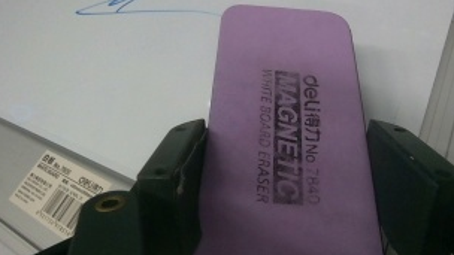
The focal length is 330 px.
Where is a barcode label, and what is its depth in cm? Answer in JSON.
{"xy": [58, 184], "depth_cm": 16.2}
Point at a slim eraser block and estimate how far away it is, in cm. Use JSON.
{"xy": [287, 252], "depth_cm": 7.8}
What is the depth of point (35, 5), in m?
0.283
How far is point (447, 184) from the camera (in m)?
0.065
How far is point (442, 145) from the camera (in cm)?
12.1
